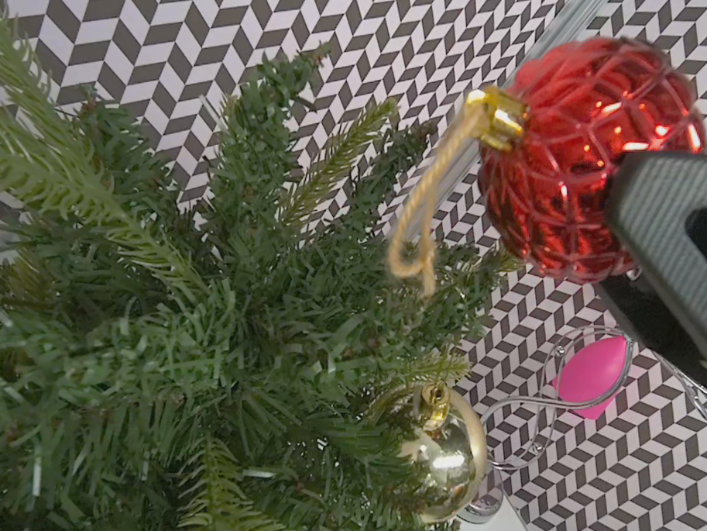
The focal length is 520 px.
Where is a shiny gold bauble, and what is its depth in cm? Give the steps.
Pixel: (448, 447)
Edges: (428, 387), (461, 507)
Size in the image = sqrt((461 - 428)^2 + (507 - 387)^2) = 124 px
True size: about 4.8 cm
Distance from the camera = focal length * true size / size in the image = 520 * 4.8 / 124 = 20.1 cm
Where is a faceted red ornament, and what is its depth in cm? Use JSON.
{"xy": [608, 98], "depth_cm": 11.5}
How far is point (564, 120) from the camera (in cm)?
11.6
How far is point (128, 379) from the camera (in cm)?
12.2
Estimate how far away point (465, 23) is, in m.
0.63
